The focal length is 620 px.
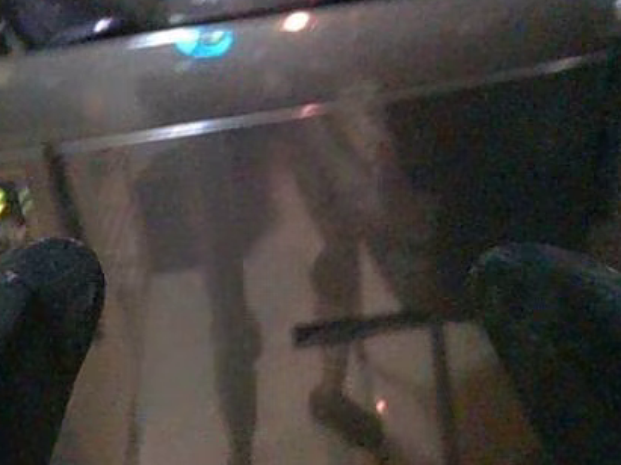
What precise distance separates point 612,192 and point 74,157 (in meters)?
0.31

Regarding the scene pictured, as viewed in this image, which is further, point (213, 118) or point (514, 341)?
point (213, 118)

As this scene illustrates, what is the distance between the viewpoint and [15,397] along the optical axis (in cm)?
6.7

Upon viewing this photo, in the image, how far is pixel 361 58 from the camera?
0.31 meters

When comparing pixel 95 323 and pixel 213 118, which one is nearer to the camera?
pixel 95 323

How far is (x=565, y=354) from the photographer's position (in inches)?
3.30

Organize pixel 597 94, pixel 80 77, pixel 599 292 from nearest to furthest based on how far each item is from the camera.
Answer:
pixel 599 292, pixel 80 77, pixel 597 94

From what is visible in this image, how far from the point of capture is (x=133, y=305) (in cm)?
34.3

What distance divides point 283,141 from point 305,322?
0.374 ft

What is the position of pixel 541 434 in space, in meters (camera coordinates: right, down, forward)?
(0.032, 0.028, 0.090)

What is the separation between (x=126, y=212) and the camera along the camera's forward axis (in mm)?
316

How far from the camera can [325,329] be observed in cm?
37.8

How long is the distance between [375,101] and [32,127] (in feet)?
0.57

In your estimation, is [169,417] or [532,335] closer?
[532,335]

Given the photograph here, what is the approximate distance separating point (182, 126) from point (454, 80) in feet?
0.47

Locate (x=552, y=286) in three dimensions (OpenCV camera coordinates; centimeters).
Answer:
(3.2, 0.7, 8.5)

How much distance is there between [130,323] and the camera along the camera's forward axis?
0.35m

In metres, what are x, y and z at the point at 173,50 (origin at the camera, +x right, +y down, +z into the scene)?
(-0.066, -0.087, 0.287)

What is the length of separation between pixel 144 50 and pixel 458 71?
0.16 metres

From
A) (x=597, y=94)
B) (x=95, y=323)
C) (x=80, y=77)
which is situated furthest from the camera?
(x=597, y=94)

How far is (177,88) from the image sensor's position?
0.968 ft

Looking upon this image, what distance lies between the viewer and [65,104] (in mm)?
285
